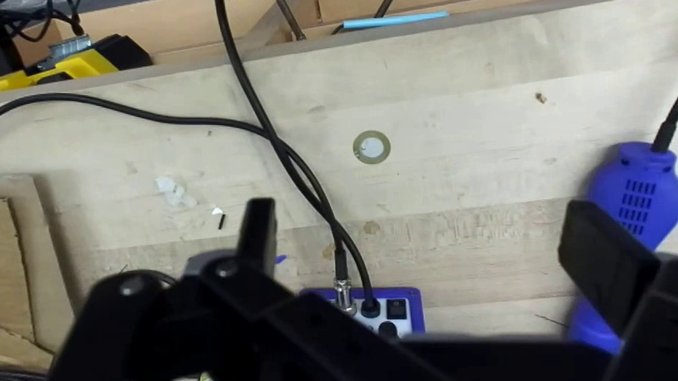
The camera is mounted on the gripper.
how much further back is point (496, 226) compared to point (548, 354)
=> 0.314 m
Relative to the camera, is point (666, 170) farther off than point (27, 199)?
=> No
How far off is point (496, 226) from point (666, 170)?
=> 0.117 m
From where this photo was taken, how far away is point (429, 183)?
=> 0.396 m
